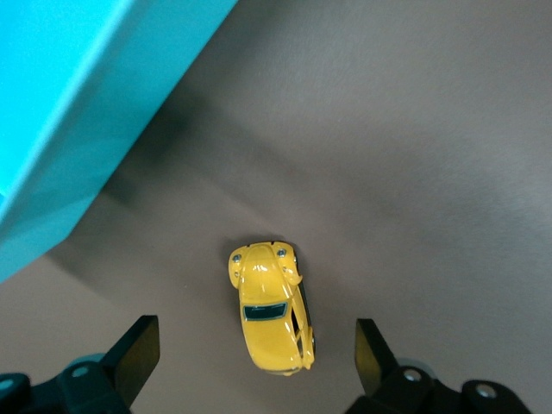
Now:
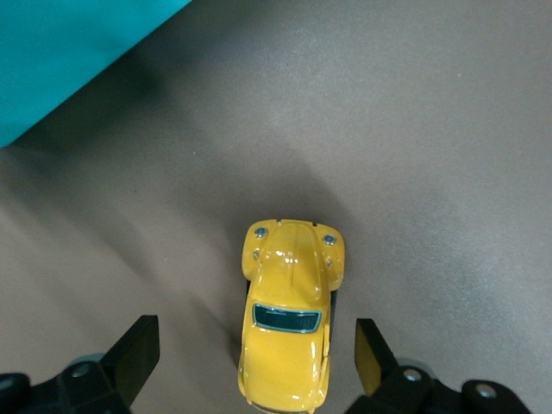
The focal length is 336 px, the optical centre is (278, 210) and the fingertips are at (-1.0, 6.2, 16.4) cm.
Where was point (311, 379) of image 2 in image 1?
[293, 347]
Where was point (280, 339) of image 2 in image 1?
[264, 325]
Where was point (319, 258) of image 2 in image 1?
[276, 267]
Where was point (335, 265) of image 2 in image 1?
[289, 268]
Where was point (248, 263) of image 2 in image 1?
[234, 280]
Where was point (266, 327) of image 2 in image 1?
[253, 319]
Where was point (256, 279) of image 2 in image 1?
[241, 289]
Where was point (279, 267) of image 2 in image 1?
[253, 278]
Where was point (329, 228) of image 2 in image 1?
[282, 244]
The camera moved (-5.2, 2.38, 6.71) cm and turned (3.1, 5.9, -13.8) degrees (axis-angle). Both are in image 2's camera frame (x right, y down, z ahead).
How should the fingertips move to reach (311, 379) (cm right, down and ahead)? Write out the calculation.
Same point in image 1: (293, 347)
Lens distortion: small
Without the rotation = (293, 347) rotated by (-3.1, -5.9, 13.8) degrees = (222, 365)
Shift in x = 222 − 311 = -89 px
Pixels from centre = 222 − 278 = -56 px
Depth = (focal length × move right − pixels from centre × move ahead) / shift = (336 × (-5.2) − (-56) × 6.71) / (-89) = (-1747.2 − (-375.76)) / (-89) = -1371.44 / (-89) = 15.4 cm
Right of the camera = (x − centre x) × depth / focal length = (311 − 278) × 15.4 / 336 = 1.5 cm
Down from the camera = (y − centre y) × depth / focal length = (379 − 210) × 15.4 / 336 = 7.7 cm
Offset = (right, down, depth) − fingertips = (1.5, 7.7, 15.4) − (-1.0, 6.2, 16.4) = (2.5, 1.5, -1.0) cm
Would the fingertips close on that exact spot? maybe
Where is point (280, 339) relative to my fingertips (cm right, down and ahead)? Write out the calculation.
Same point in image 1: (264, 325)
Lens distortion: small
Without the rotation = (264, 325) rotated by (-3.1, -5.9, 13.8) degrees = (198, 336)
Shift in x = 198 − 280 = -82 px
Pixels from centre = 198 − 278 = -80 px
Depth = (focal length × move right − pixels from centre × move ahead) / shift = (336 × (-5.2) − (-80) × 6.71) / (-82) = (-1747.2 − (-536.8)) / (-82) = -1210.4 / (-82) = 14.8 cm
Right of the camera = (x − centre x) × depth / focal length = (280 − 278) × 14.8 / 336 = 0.1 cm
Down from the camera = (y − centre y) × depth / focal length = (339 − 210) × 14.8 / 336 = 5.7 cm
Offset = (right, down, depth) − fingertips = (0.1, 5.7, 14.8) − (-1.0, 6.2, 16.4) = (1.1, -0.5, -1.6) cm
Would the fingertips close on that exact spot? yes
